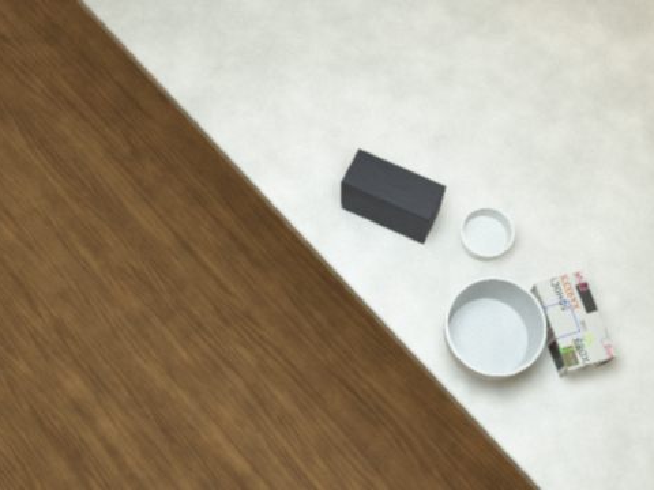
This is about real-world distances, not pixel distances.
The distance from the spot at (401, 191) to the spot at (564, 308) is 9 inches.
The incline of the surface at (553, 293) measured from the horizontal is 0 deg.
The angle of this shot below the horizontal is 70 deg.
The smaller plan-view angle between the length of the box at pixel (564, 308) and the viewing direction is 13 deg.
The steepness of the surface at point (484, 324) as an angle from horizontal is 0 deg.
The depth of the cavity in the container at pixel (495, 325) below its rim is 2 inches.
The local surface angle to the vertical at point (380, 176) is 90 deg.
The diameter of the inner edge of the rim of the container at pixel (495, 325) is 4 inches.
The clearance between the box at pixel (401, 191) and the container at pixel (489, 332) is 3 inches.
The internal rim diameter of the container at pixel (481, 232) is 2 inches.
